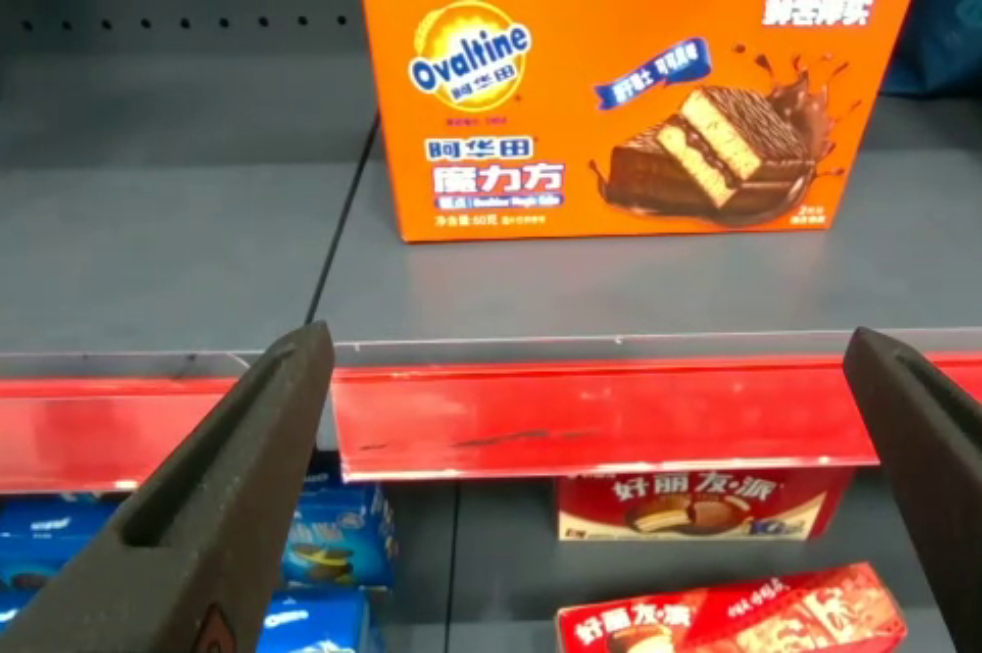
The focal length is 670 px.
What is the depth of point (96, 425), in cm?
21.7
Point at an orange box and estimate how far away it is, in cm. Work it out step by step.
Pixel: (623, 113)
Edges: (382, 121), (866, 121)
Span in pixels = 866 - 382 = 484 px
Real span ≈ 16.7 cm
Depth = focal length × real span / span in pixels = 670 × 16.7 / 484 = 23.1 cm
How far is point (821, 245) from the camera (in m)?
0.26
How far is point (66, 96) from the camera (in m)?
0.37
